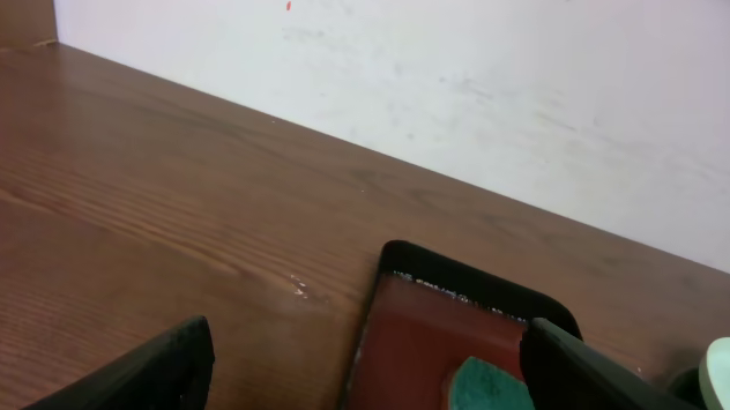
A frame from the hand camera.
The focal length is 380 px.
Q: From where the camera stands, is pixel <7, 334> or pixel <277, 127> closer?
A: Pixel <7, 334>
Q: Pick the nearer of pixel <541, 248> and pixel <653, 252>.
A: Pixel <541, 248>
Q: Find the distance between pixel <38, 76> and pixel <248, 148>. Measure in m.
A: 0.280 m
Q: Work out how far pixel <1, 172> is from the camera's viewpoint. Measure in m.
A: 0.326 m
